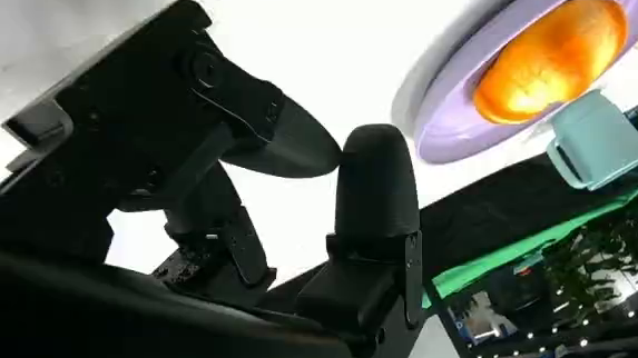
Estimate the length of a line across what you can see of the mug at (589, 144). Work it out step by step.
Real size ≈ 9.3 cm
Edge pixels: (555, 168), (627, 118)
Apparent size = √((627 - 555)² + (168 - 118)²) = 88 px
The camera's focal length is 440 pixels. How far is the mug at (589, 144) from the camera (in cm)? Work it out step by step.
Depth = focal length · real size / apparent size = 440 · 9.3 / 88 = 46.5 cm
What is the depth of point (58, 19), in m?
0.131
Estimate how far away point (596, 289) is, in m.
4.009
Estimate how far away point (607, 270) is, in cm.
394.6
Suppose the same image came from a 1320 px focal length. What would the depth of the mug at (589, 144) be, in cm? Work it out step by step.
Depth = focal length · real size / apparent size = 1320 · 9.3 / 88 = 139.5 cm
